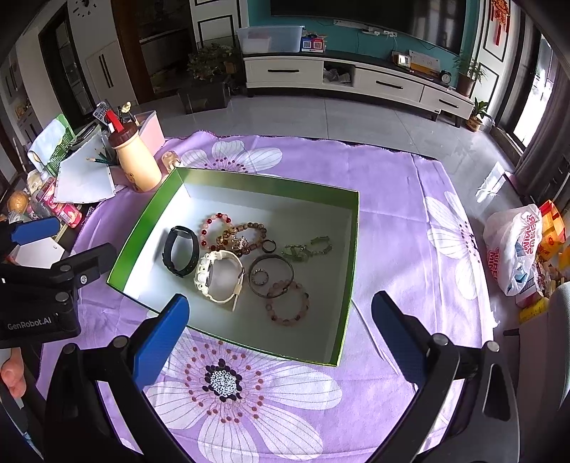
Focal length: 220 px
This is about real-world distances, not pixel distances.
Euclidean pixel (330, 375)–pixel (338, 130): 1.38 m.
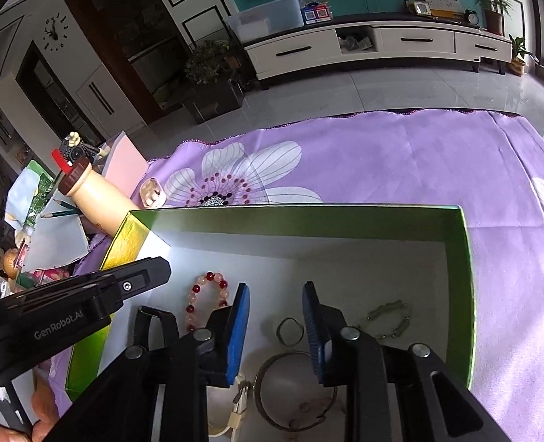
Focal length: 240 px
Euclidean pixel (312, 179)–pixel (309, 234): 0.11 m.
